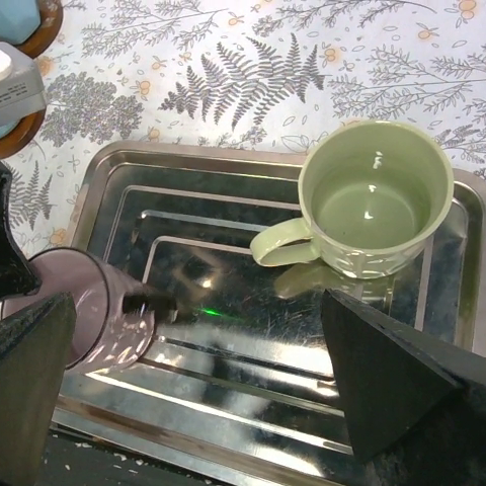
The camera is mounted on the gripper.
<question>If this image were a map with north pointing down, which of the pale green cup seen at 376,182 or the mauve cup seen at 122,306 would lie further north?</question>
<answer>the mauve cup</answer>
<question>Suppose I mirror this picture across its vertical axis. Would the mauve cup seen at 122,306 then appear on the left or right?</question>
<answer>right</answer>
<question>If the image were rotated by two quarter turns, would the mauve cup seen at 122,306 sit on the left or right?</question>
<answer>right</answer>
<question>To make the centring error on the pale green cup seen at 376,182 worse, should the camera be rotated left or right?</question>
<answer>left</answer>
